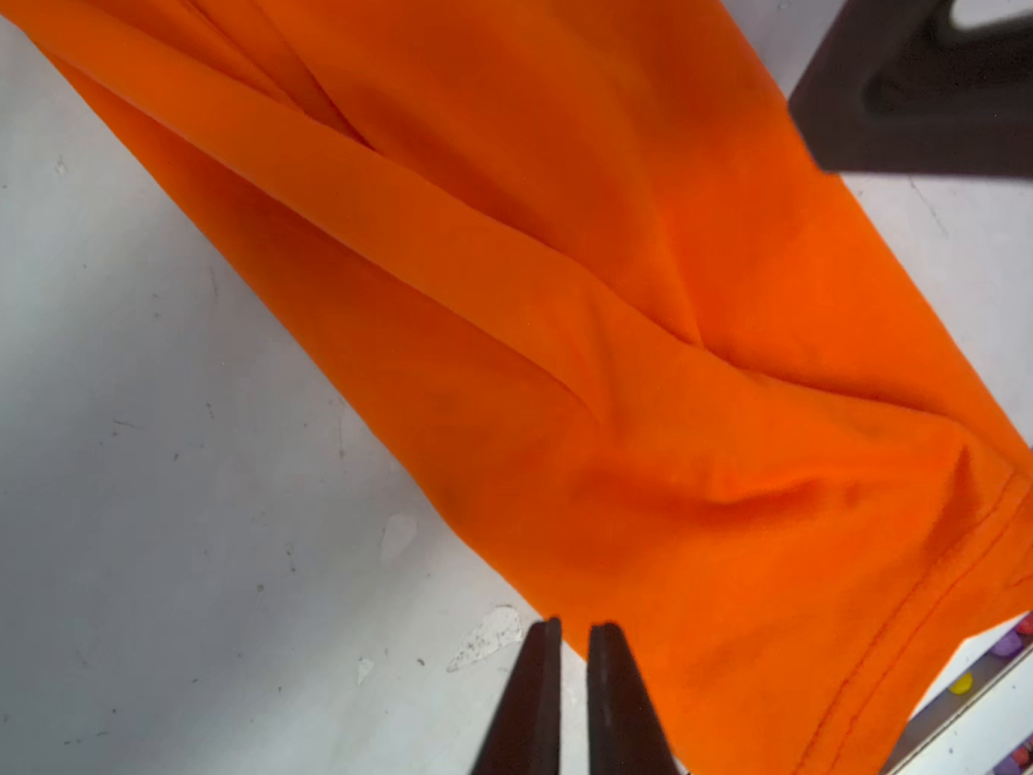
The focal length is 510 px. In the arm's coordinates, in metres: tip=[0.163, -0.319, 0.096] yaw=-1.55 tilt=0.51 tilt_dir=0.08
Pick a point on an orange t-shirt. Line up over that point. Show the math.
Orange t-shirt: pixel (465, 128)
Going straight down, the gripper lands at: (588, 553)
Offset right in the image: about -0.038 m
Offset up in the image: about 0.122 m
Image right, in the arm's axes = (cos(yaw), sin(yaw)) = (cos(-1.55), sin(-1.55)) = (0.021, -1.000)
Image up, in the arm's axes = (-sin(yaw), cos(yaw)) = (1.000, 0.021)
Move = offset right * image right + offset up * image up = -0.038 * (0.021, -1.000) + 0.122 * (1.000, 0.021) = (0.121, 0.041) m
New position = tip + move = (0.163, -0.319) + (0.121, 0.041) = (0.284, -0.278) m
Length of the move = sqrt(0.121^2 + 0.041^2) = 0.128 m
Lined up before moving (within 0.02 m)? 0.128 >= 0.02, so no
